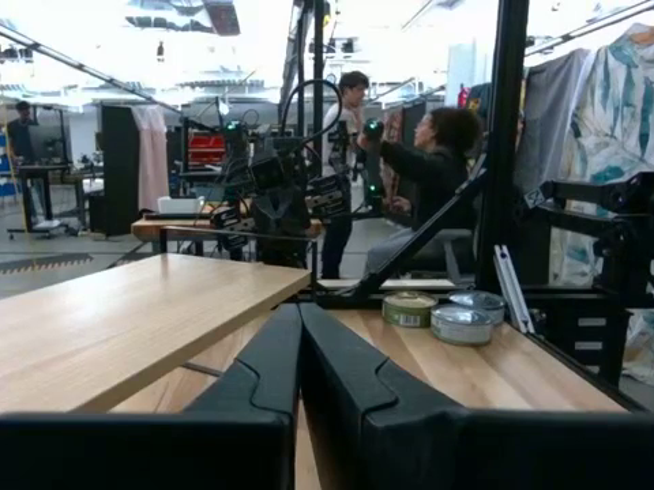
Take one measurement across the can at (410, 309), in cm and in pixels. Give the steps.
True size ≈ 7.0 cm
Edges: (383, 309), (429, 309)
Apparent size = 429 - 383 = 46 px
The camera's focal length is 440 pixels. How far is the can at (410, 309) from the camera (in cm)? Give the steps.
Depth = focal length × true size / apparent size = 440 × 7.0 / 46 = 67.0 cm
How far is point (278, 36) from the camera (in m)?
4.510
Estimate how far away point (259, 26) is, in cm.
448.6
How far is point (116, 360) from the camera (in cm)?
25.7
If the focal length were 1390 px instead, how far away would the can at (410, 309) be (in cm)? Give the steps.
Depth = focal length × true size / apparent size = 1390 × 7.0 / 46 = 211.5 cm
